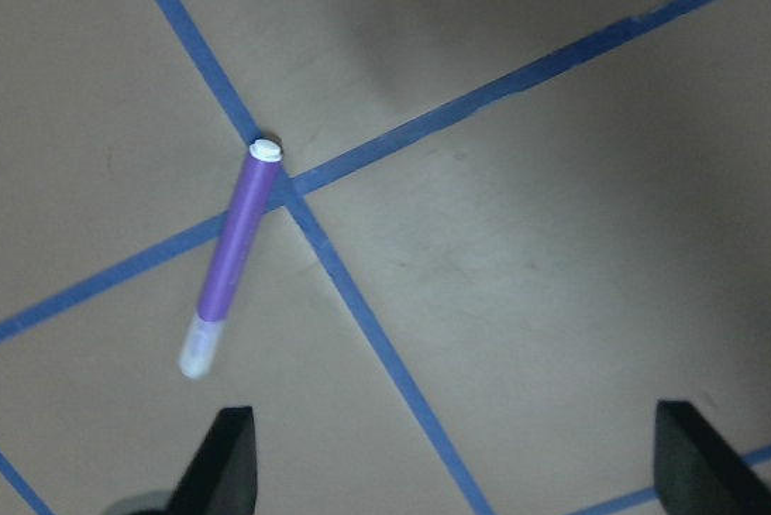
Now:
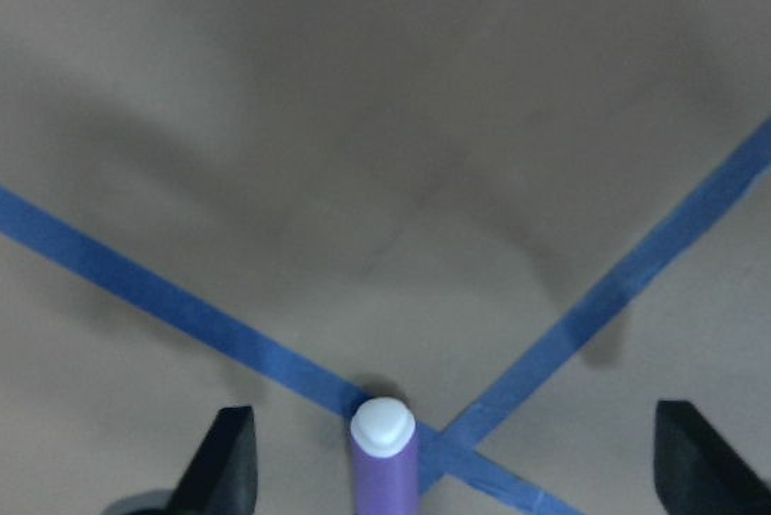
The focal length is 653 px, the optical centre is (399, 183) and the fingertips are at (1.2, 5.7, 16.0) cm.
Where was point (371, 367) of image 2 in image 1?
[272, 123]
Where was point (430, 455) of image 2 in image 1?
[280, 190]
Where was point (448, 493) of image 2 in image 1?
[280, 218]
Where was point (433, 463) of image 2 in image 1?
[280, 196]
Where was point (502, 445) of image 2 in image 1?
[317, 201]
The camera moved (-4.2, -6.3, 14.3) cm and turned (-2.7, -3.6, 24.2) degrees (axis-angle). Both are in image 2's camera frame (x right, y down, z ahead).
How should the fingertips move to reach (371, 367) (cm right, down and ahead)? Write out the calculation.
Same point in image 1: (272, 123)
Lens distortion: small
Corrected for the turn = (272, 123) rotated by (2.7, 3.6, -24.2) degrees = (293, 142)
Shift in y = 142 − 367 = -225 px
Pixels from centre = 142 − 183 = -41 px
Depth = (focal length × move down − pixels from centre × move ahead) / shift = (653 × (-6.3) − (-41) × 14.3) / (-225) = (-4113.9 − (-586.3)) / (-225) = -3527.6 / (-225) = 15.7 cm
Right of the camera = (x − centre x) × depth / focal length = (371 − 399) × 15.7 / 653 = -0.7 cm
Down from the camera = (y − centre y) × depth / focal length = (367 − 183) × 15.7 / 653 = 4.4 cm
Offset = (right, down, depth) − fingertips = (-0.7, 4.4, 15.7) − (1.2, 5.7, 16.0) = (-1.9, -1.3, -0.3) cm
Between the fingers? maybe
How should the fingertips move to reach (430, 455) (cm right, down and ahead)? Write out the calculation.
Same point in image 1: (280, 190)
Lens distortion: small
Corrected for the turn = (280, 190) rotated by (2.7, 3.6, -24.2) degrees = (328, 199)
Shift in y = 199 − 455 = -256 px
Pixels from centre = 199 − 183 = 16 px
Depth = (focal length × move down − pixels from centre × move ahead) / shift = (653 × (-6.3) − 16 × 14.3) / (-256) = (-4113.9 − 228.8) / (-256) = -4342.7 / (-256) = 17.0 cm
Right of the camera = (x − centre x) × depth / focal length = (430 − 399) × 17.0 / 653 = 0.8 cm
Down from the camera = (y − centre y) × depth / focal length = (455 − 183) × 17.0 / 653 = 7.1 cm
Offset = (right, down, depth) − fingertips = (0.8, 7.1, 17.0) − (1.2, 5.7, 16.0) = (-0.4, 1.4, 1.0) cm
Between the fingers? maybe
